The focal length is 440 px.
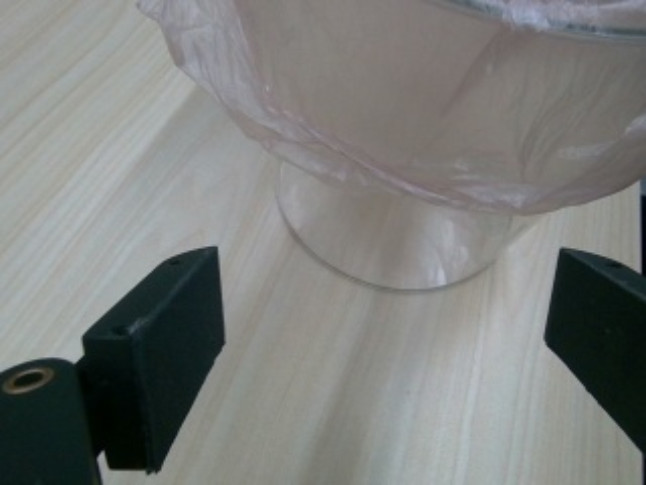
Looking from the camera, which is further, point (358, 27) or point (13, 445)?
point (358, 27)

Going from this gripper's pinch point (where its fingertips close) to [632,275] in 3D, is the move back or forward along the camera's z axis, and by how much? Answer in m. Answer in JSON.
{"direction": "back", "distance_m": 0.032}

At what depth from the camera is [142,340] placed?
6.8cm

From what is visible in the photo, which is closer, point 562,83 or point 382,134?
point 562,83

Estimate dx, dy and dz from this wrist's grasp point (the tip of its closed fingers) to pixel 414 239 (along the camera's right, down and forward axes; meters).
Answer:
(0.035, -0.009, 0.126)

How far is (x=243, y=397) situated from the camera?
0.646ft

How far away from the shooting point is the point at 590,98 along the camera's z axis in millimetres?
93

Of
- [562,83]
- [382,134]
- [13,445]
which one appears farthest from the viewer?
[382,134]

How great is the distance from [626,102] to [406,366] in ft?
0.482

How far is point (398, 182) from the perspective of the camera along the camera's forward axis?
125 millimetres

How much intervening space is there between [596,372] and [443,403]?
4.99 inches

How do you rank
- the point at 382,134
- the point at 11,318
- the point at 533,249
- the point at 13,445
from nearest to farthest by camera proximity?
the point at 13,445 < the point at 382,134 < the point at 11,318 < the point at 533,249

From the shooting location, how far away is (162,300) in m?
0.076

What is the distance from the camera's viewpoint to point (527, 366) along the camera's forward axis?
0.209m

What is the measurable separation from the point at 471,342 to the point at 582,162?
0.127 m

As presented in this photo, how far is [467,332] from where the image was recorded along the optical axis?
0.216 metres

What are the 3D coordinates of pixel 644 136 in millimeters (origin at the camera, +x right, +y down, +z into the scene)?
(80, -26, 103)

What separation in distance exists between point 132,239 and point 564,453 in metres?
0.232

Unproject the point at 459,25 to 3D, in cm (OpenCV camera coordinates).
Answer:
(2.8, -4.5, 8.8)

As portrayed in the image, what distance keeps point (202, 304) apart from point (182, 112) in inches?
8.49

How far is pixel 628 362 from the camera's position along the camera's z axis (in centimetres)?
7.4

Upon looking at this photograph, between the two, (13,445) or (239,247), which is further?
(239,247)

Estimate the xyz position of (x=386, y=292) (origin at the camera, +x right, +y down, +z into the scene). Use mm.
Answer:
(33, 25, 224)

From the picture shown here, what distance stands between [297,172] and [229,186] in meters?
0.040

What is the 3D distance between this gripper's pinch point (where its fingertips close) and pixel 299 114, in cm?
5.3

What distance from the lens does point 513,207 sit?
0.120m

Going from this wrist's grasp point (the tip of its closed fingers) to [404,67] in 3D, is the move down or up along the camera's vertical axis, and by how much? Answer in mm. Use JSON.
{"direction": "up", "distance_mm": 48}
